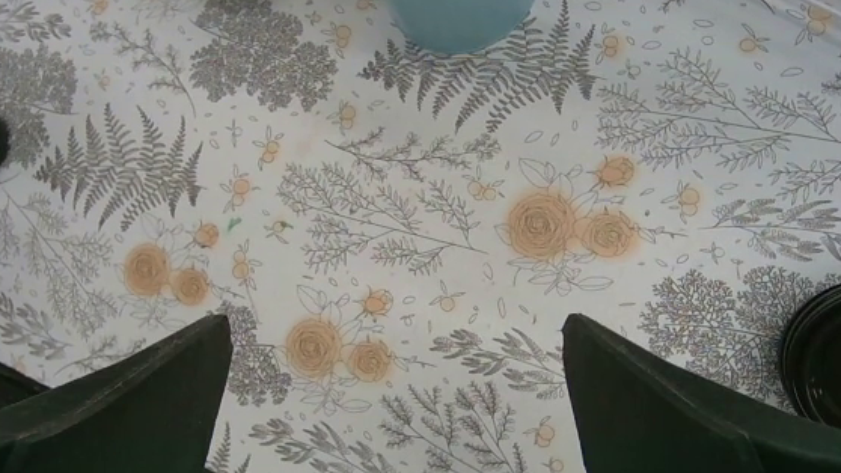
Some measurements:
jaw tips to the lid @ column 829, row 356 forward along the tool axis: 0.074m.
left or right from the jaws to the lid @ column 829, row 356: Right.
